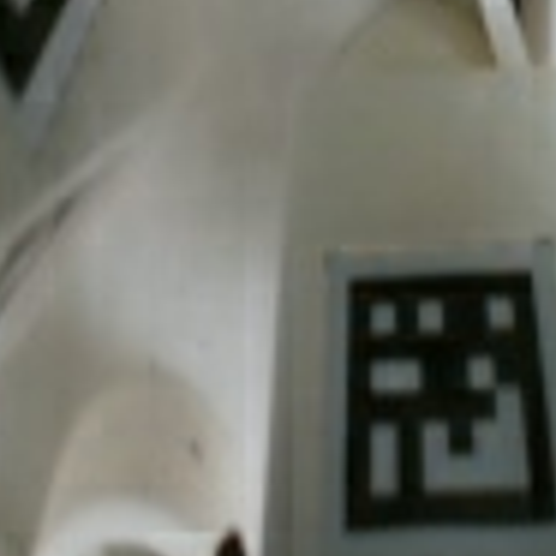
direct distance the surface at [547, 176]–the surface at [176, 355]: 83 mm
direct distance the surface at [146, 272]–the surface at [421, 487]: 87 mm
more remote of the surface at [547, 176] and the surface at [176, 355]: the surface at [176, 355]
